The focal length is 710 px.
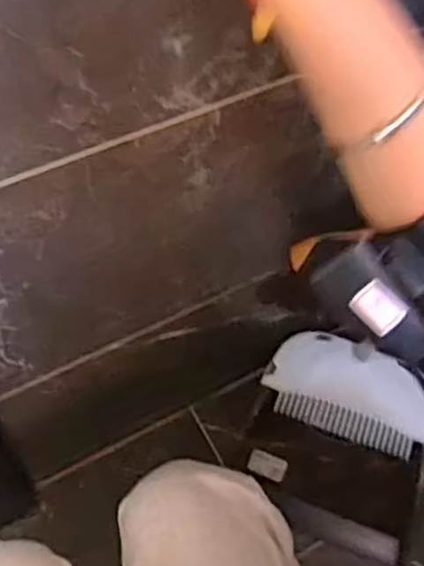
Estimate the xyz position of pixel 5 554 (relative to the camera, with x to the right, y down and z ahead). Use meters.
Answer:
(-0.161, 0.212, 0.567)

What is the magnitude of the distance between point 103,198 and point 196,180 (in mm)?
88

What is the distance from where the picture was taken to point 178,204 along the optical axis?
62.1 cm

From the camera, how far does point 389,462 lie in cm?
91.2

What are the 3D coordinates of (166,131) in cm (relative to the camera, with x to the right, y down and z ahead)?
(-3.5, -11.7, 53.9)

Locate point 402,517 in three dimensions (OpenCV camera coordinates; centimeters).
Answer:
(24.1, 29.6, 91.0)

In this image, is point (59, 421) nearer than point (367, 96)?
No

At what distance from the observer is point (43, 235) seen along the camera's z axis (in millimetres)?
562

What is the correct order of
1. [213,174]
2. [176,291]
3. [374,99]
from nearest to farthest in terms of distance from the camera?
1. [374,99]
2. [213,174]
3. [176,291]

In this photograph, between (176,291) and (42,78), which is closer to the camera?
(42,78)

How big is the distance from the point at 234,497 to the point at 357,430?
0.373 metres

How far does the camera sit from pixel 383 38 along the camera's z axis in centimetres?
29.0

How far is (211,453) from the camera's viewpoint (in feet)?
3.253

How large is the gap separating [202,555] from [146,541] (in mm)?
56

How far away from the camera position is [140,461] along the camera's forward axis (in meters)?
0.993

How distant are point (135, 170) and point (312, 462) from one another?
55.6 centimetres

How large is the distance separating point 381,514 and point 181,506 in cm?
44.4

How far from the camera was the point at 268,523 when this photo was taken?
60.4 centimetres

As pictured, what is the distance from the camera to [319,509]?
0.964 meters

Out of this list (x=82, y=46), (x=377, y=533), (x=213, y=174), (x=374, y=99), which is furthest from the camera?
(x=377, y=533)

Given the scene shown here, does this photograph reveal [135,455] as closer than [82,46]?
No

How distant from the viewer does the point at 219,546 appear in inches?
21.73

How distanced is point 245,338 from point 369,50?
2.247 feet
